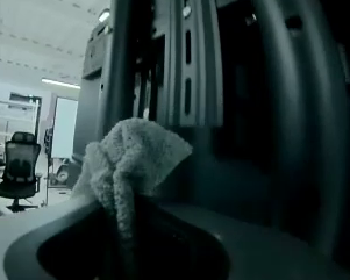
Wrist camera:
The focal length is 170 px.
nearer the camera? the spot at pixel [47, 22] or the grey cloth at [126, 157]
The grey cloth at [126, 157]

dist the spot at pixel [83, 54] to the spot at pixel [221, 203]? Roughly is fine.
Approx. 13 feet

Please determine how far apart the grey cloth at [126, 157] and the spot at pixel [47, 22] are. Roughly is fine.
Approx. 10 feet

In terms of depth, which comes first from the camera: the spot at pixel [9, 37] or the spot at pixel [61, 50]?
The spot at pixel [9, 37]

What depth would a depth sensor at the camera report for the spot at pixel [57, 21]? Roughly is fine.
Approx. 6 feet

